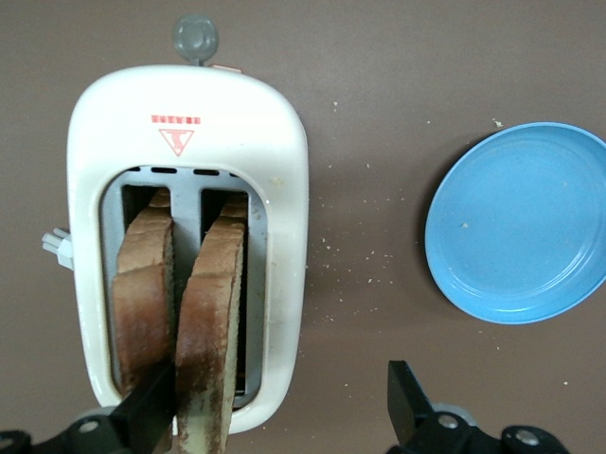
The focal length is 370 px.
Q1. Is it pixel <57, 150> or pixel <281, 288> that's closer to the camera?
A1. Pixel <281, 288>.

